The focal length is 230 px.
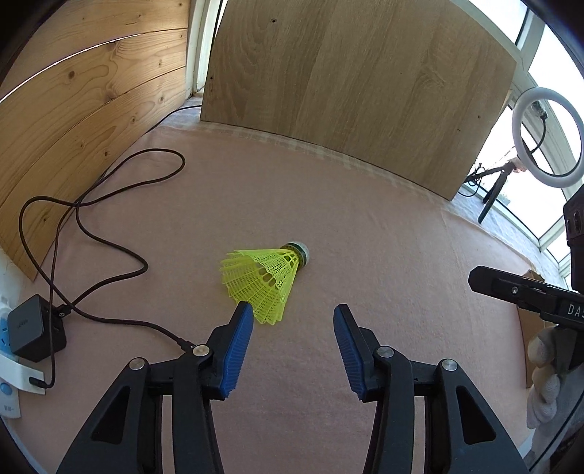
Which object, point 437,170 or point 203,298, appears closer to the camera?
point 203,298

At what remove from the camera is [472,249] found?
33.8cm

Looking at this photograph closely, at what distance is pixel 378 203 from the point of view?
31.8cm

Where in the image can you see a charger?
(34, 328)

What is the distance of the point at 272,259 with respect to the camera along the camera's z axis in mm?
159

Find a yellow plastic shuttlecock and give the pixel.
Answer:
(266, 280)

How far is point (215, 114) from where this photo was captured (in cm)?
33.1

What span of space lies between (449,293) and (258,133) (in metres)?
0.391

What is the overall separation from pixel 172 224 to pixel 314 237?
15.4 centimetres

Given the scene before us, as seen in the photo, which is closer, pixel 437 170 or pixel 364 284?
pixel 364 284

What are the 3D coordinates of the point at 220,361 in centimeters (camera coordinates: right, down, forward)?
(-2.7, 4.1, 7.2)

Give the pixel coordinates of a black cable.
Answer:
[90,200]

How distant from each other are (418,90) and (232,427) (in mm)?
507

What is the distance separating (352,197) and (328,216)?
0.212ft

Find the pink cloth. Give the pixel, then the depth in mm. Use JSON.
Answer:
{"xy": [364, 255], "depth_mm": 251}

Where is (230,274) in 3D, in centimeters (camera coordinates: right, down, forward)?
(-5.1, 2.1, 17.6)

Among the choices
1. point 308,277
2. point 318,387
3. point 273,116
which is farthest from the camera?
point 273,116

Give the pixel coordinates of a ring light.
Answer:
(545, 135)

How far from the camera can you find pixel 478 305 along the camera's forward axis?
0.259 m

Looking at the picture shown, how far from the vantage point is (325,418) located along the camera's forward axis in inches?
5.69

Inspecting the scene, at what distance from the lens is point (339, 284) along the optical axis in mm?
221

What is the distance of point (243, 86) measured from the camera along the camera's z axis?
297 mm
